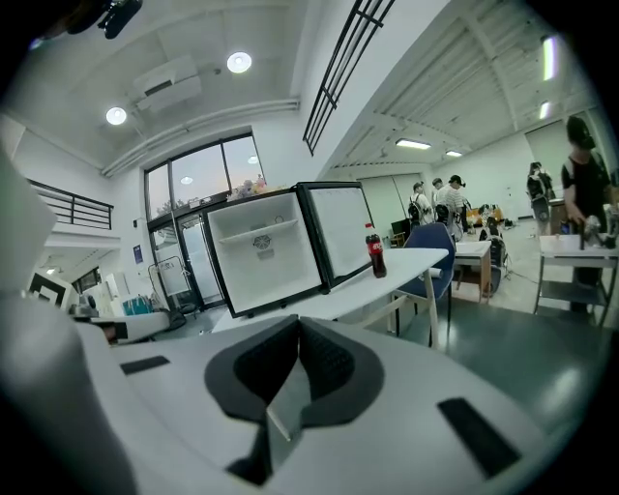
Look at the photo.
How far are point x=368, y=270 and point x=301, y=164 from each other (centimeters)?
They're about 344.5 centimeters apart.
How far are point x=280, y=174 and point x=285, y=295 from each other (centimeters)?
They're about 338.9 centimeters apart.
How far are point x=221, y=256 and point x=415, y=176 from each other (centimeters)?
They're about 622.2 centimeters apart.
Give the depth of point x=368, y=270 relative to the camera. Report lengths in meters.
0.736 meters or so.
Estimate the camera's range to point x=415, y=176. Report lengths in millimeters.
The camera is 4177 millimeters from point x=415, y=176.
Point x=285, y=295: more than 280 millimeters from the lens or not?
yes
